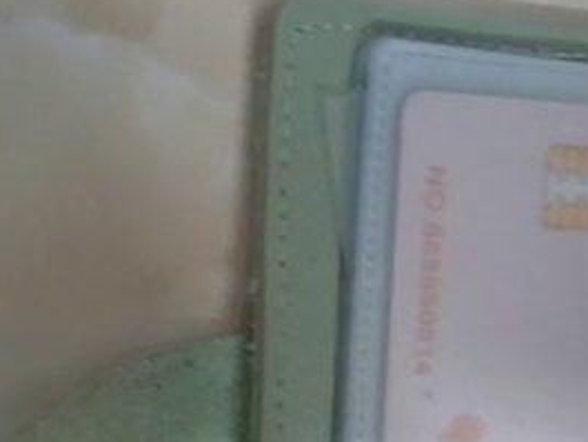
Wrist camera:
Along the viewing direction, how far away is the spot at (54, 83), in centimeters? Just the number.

9.9

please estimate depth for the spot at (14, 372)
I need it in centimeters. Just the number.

10.0

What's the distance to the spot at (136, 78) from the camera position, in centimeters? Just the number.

10.2

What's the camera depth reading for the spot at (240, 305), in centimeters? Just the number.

11.1

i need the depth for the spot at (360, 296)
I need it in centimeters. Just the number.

11.2

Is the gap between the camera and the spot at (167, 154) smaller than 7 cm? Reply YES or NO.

NO

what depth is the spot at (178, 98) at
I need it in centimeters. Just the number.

10.5

